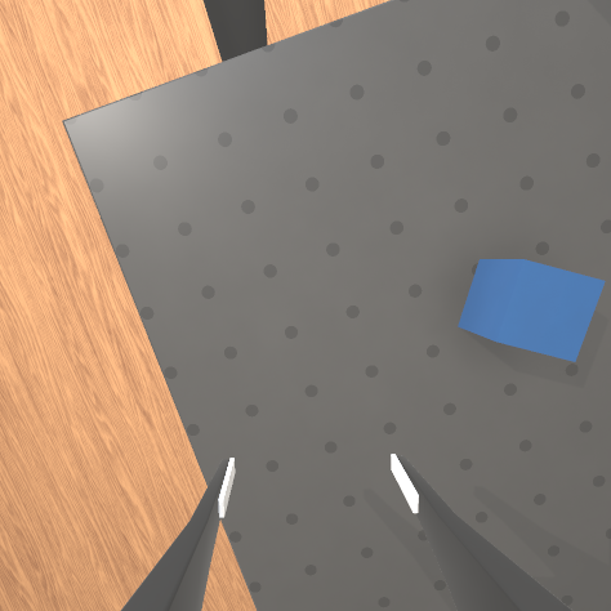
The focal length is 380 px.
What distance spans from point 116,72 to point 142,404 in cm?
88.2

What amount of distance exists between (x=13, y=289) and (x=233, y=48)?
0.869 metres

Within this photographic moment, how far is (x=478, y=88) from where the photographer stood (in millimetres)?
275

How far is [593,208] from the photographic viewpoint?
0.953 ft

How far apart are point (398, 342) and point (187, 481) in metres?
1.039

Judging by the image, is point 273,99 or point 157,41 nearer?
point 273,99

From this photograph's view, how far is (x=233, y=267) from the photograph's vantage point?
0.279 meters

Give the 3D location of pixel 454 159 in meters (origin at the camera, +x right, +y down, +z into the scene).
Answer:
(0.104, -0.104, 0.280)

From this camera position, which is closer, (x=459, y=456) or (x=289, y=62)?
(x=289, y=62)

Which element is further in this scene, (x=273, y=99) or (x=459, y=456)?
(x=459, y=456)

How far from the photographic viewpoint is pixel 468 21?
0.882 feet

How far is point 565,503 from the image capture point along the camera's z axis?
0.319 meters

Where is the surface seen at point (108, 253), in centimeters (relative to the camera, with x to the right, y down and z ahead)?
(-53.5, -14.1, 101.2)

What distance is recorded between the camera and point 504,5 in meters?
0.269

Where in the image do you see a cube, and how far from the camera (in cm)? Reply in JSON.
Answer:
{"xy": [531, 306], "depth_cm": 24.2}

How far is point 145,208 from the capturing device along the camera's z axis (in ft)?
0.887

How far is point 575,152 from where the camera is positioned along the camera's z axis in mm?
285

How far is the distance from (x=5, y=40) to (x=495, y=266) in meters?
1.278
